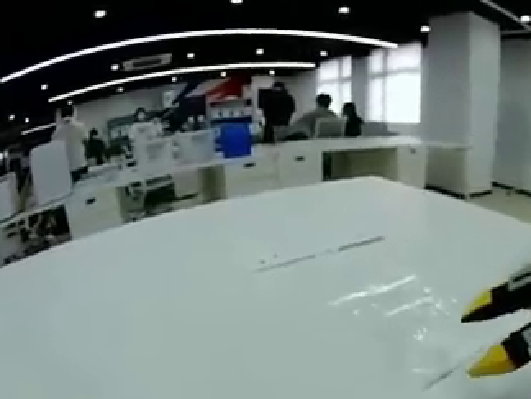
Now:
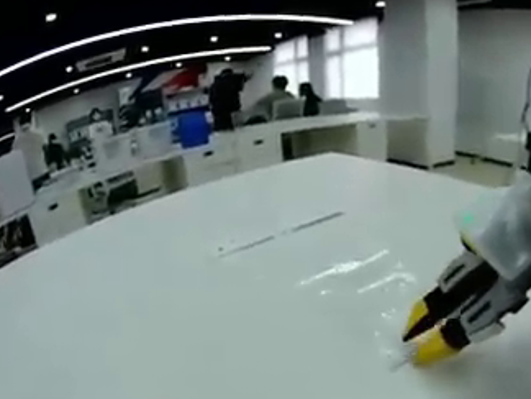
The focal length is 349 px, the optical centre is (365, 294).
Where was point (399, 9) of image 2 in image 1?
[443, 35]
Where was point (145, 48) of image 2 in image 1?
[191, 54]
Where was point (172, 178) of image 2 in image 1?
[211, 186]
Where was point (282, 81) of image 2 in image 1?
[326, 99]
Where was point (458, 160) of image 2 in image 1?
[494, 190]
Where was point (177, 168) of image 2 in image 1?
[217, 176]
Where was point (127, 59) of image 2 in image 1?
[173, 64]
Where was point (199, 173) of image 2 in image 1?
[238, 184]
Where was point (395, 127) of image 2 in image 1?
[435, 154]
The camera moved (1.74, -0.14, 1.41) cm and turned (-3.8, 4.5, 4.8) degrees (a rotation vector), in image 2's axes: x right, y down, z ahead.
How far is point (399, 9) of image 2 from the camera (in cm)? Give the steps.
Match in image 1: (443, 35)
Lens distortion: too large to triangulate
Estimated depth: about 370.8 cm
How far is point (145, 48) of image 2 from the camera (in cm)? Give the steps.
Match in image 1: (191, 54)
Lens distortion: too large to triangulate
Estimated depth: about 404.0 cm
